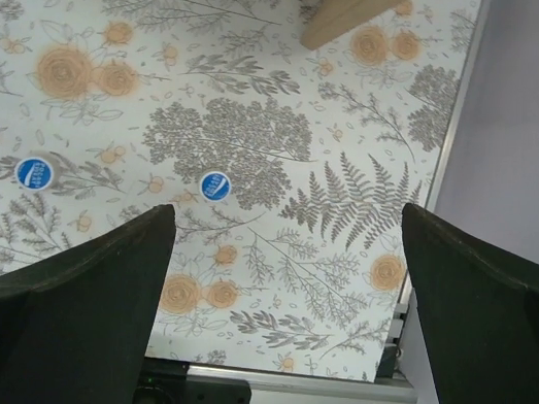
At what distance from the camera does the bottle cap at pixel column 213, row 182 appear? 366mm
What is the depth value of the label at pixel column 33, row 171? 325mm
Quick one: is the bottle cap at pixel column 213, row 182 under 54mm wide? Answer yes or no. yes
